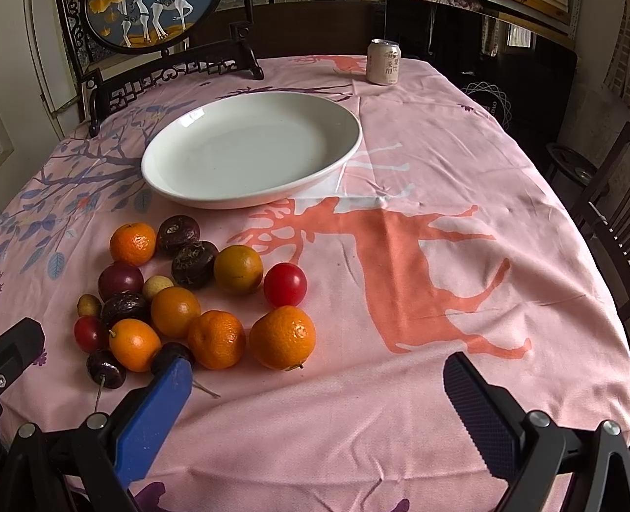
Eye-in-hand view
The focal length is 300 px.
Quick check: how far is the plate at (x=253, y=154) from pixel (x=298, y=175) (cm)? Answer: around 7 cm
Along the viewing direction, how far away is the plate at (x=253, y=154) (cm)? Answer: around 33 cm
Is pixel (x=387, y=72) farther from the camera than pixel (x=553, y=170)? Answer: no
